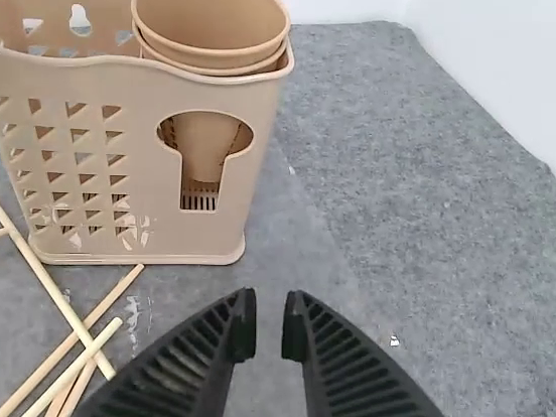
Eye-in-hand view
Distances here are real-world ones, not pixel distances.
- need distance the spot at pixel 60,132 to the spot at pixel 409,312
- 10 inches
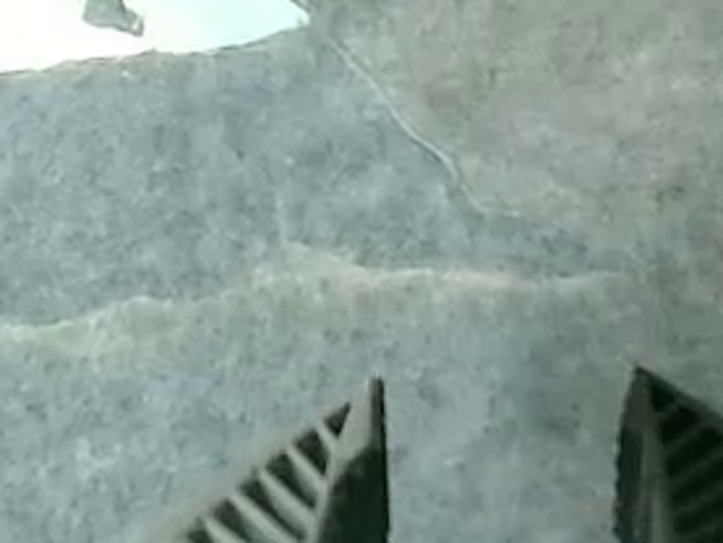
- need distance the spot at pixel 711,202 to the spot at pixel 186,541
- 3 inches
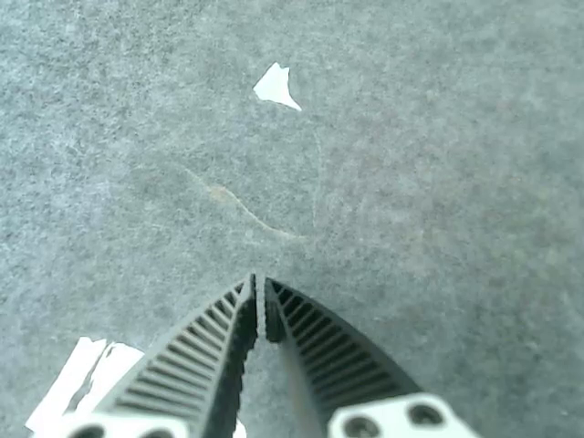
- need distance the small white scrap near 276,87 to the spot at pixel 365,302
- 4 inches
